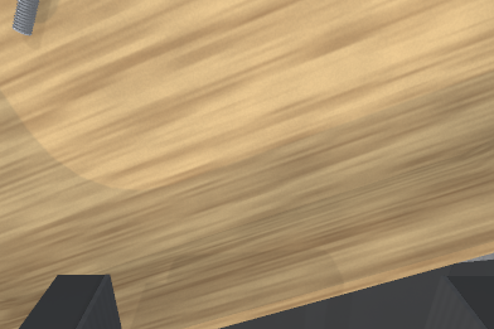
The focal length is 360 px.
Input: Distance of the spot at pixel column 209, row 213 from the gripper fingertips, in centimeters?
Output: 8.7 cm
Input: What left-right shift would put the TCP in line with the spot at pixel column 309, row 206, in centimeters?
Output: 2.2 cm right
Input: Estimate how far the spot at pixel column 73, row 25 sits to the left or right of the gripper tips. I need it in centimeters.
Output: 6.5 cm left
Input: How far forward until the jaws are level with the spot at pixel column 309, row 206, in centimeters?
Output: 8.0 cm
